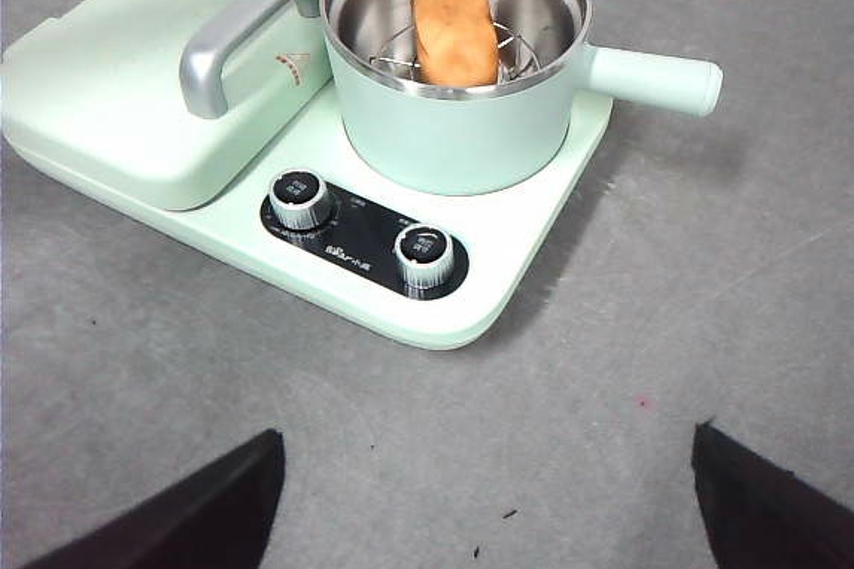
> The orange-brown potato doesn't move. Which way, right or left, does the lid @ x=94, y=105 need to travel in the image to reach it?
right
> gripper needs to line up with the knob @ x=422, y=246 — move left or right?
left
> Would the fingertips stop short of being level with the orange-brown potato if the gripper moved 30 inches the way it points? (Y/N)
N
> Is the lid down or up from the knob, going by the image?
up
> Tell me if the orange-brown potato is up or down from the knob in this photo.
up
